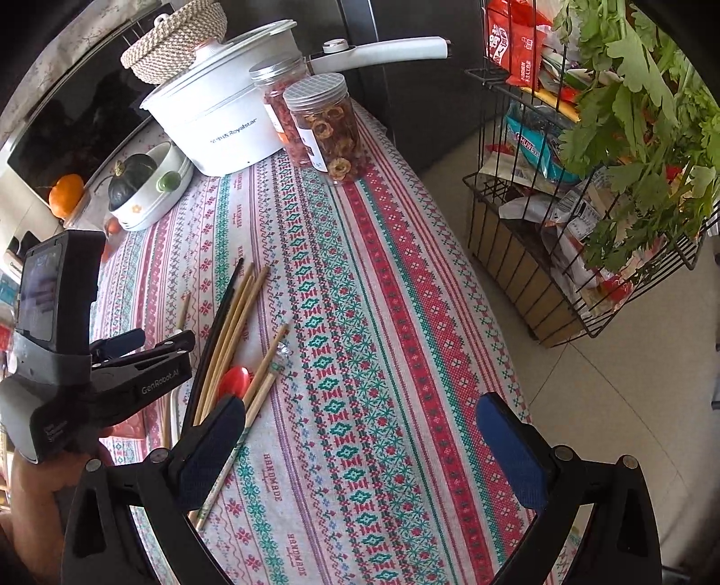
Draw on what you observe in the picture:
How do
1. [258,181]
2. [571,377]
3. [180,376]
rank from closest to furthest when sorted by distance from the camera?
[180,376] < [258,181] < [571,377]

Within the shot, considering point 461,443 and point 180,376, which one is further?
point 461,443

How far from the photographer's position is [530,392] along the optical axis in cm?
44.4

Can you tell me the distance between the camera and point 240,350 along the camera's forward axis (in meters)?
0.233

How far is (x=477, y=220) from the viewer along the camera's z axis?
0.416 meters

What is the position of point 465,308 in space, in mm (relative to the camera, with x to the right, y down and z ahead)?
(80, -7, 203)

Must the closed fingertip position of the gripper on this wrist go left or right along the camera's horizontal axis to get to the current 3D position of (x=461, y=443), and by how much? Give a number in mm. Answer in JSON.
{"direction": "right", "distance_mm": 67}

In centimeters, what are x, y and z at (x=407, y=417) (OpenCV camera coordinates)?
(3.2, 7.1, 18.5)

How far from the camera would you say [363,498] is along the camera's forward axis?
16.8 cm

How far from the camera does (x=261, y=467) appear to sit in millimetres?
190

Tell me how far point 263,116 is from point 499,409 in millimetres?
362

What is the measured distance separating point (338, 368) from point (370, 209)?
0.515 ft

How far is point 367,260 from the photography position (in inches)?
9.39

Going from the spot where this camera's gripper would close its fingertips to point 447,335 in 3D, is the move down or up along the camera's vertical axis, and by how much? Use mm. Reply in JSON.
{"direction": "up", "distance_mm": 23}

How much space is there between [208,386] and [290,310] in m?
0.106

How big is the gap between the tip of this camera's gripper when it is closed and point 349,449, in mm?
82

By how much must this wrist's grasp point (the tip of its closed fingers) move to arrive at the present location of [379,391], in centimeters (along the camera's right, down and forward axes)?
(1.2, 1.8, 6.8)

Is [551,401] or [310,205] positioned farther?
[551,401]

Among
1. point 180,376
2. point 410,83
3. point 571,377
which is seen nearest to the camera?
point 180,376

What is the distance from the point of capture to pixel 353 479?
0.176 m

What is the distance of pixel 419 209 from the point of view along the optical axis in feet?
0.815

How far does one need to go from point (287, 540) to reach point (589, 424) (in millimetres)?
578

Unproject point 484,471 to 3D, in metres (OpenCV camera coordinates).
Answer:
(0.084, 0.106, 0.154)

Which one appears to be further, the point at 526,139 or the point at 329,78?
the point at 526,139

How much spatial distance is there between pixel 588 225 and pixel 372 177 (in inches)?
9.49

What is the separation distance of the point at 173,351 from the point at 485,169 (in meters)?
0.403

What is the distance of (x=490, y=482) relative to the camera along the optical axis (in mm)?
150
